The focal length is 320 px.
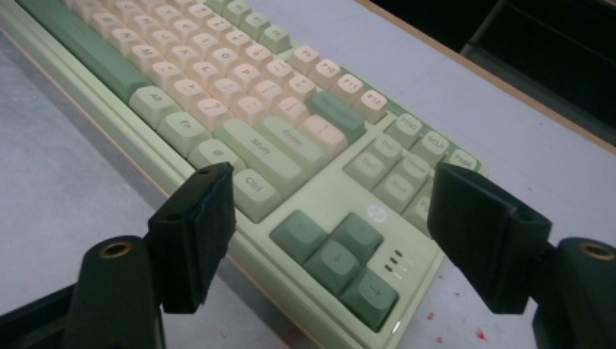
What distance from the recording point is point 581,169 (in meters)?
0.31

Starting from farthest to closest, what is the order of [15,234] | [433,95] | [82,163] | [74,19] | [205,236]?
[433,95]
[74,19]
[82,163]
[15,234]
[205,236]

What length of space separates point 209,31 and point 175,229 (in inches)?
7.22

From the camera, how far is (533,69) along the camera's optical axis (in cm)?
139.1

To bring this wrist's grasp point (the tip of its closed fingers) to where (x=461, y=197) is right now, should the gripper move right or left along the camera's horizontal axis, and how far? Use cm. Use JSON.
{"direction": "right", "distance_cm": 3.3}

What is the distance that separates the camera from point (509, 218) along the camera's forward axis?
0.07m

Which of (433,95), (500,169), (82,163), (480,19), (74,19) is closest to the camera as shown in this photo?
(82,163)

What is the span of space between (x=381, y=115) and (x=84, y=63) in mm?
172

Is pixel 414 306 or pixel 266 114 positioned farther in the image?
pixel 266 114

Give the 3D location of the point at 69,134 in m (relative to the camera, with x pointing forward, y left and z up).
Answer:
(0.163, 0.124, 0.021)

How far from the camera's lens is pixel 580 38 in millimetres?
1262

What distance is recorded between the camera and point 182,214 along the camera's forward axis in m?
0.07

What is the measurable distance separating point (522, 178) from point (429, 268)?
18.0 cm

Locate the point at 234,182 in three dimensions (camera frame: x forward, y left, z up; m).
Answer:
(0.139, 0.032, -0.004)

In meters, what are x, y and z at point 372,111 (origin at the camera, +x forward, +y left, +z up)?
(0.195, -0.040, 0.039)

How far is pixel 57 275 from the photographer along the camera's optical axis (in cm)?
12.1

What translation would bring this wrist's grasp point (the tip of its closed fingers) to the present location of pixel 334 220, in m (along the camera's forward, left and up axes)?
(0.035, -0.004, -0.015)

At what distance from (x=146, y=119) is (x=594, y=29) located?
1.70 m

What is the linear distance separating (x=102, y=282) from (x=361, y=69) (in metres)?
0.29

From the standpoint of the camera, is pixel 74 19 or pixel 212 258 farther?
pixel 74 19

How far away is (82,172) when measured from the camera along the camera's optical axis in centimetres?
15.1

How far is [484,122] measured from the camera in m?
0.31

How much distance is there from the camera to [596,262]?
0.06m

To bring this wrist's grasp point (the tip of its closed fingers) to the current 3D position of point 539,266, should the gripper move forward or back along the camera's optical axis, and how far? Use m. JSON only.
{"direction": "back", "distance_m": 0.044}

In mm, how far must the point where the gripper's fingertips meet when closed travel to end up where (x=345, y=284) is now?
41

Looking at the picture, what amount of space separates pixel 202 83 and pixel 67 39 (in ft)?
0.25

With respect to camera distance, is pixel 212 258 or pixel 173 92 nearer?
pixel 212 258
